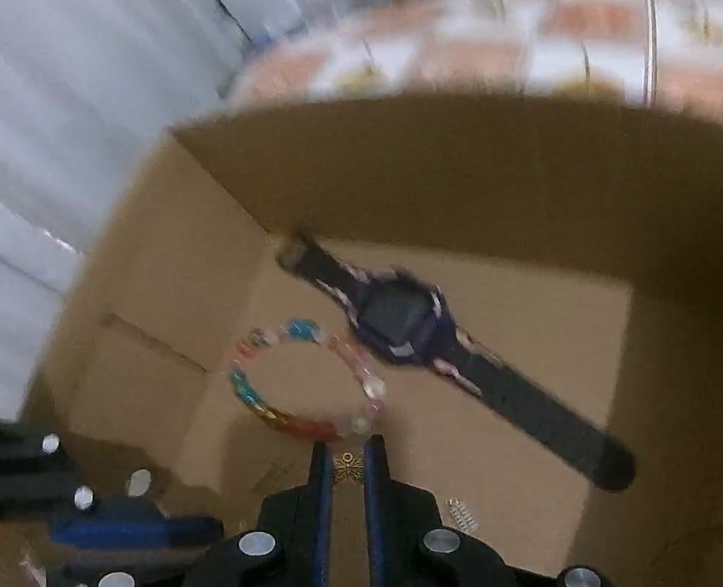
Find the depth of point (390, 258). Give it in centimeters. 27.4cm
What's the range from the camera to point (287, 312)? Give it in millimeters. 290mm
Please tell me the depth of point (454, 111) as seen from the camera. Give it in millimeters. 170mm
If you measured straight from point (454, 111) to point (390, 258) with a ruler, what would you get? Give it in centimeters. 11.8cm
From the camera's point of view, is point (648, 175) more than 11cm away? yep
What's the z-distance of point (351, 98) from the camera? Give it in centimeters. 18.4cm
